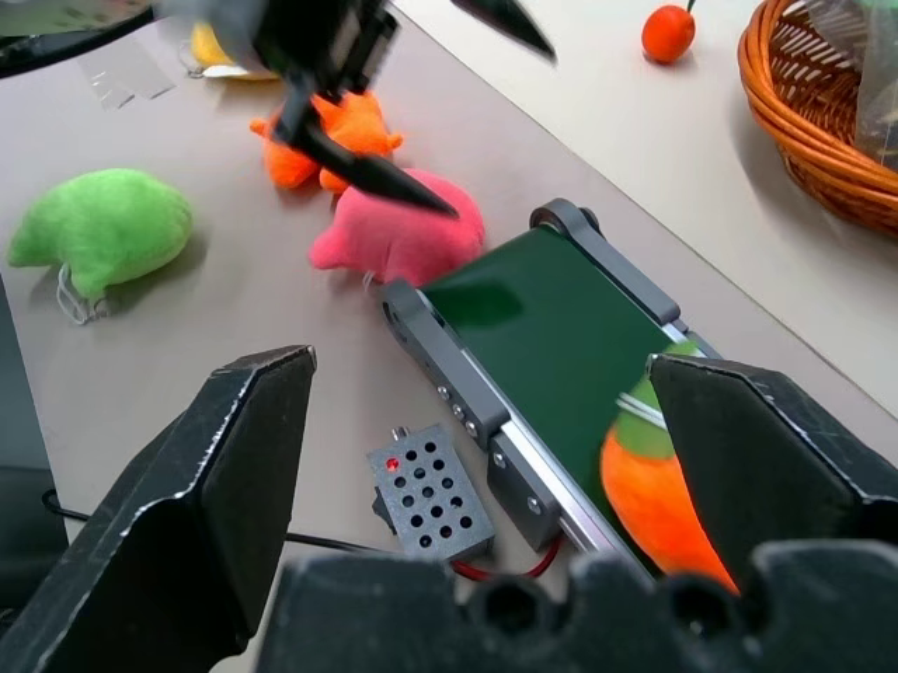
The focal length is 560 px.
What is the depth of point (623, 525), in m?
0.20
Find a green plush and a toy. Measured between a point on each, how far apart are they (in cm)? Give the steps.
Green plush: pixel (117, 225), depth ≈ 32.3 cm
Toy: pixel (387, 239), depth ≈ 31.4 cm
Offset in the image plane ≈ 16.0 cm
Depth offset = 32.3 - 31.4 = 0.9 cm
Straight-line distance = √(offset in the image plane² + depth offset²) = √(16.0² + 0.9²) = 16.0 cm
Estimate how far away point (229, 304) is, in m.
0.34
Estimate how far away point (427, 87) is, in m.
0.47
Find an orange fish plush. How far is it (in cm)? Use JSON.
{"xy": [354, 125], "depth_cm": 38.3}
